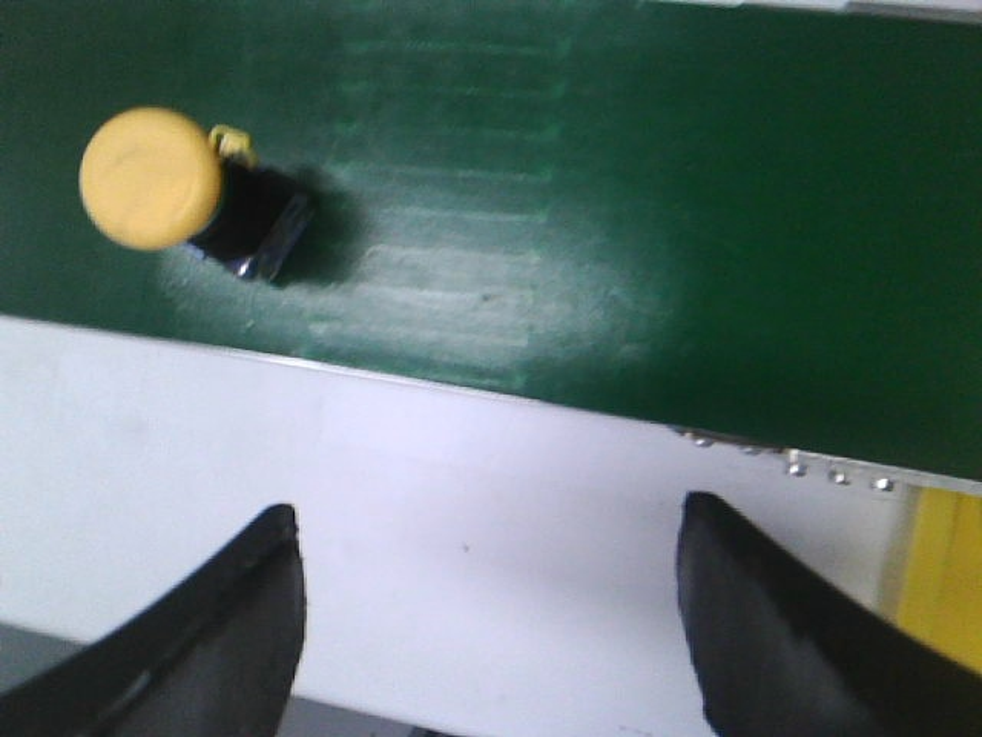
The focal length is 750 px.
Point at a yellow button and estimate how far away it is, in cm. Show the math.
Location: (151, 172)
Edges: (150, 108), (150, 249)
Apparent size = 249 - 108 = 141 px
Physical size ≈ 3.7 cm
Depth = focal length × physical size / apparent size = 750 × 3.7 / 141 = 19.7 cm
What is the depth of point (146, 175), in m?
0.20
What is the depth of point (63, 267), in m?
0.28
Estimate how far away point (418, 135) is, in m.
0.26
